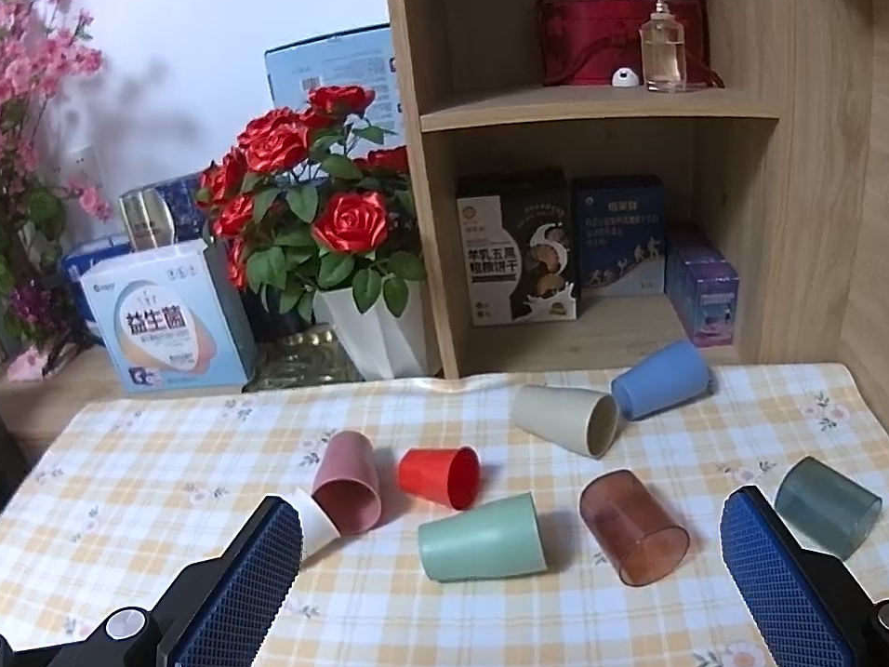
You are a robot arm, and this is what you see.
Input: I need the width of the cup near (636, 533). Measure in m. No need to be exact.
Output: About 0.06 m across.
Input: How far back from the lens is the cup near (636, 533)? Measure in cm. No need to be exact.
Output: 44 cm or so.
